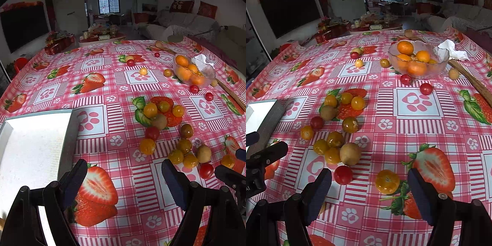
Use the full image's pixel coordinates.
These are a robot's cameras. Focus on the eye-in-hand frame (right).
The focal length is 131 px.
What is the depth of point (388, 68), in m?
0.256
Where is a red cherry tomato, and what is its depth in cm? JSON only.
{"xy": [342, 175], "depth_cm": 13.4}
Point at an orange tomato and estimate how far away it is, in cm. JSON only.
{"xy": [387, 181], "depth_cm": 12.2}
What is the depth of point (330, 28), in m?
2.334
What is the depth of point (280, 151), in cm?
12.3
